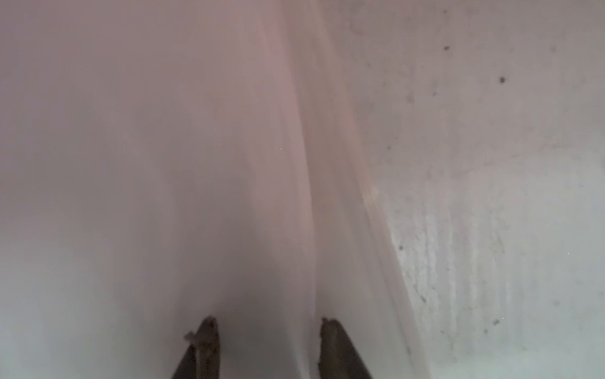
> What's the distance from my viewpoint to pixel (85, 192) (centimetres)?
8.2 centimetres.
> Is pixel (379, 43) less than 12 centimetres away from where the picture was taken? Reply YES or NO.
YES.
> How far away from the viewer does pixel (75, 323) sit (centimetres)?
9.1 centimetres.
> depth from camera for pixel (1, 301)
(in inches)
3.4 inches.
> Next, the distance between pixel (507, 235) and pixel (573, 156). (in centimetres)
2.5 centimetres.
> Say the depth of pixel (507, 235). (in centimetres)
10.4 centimetres.
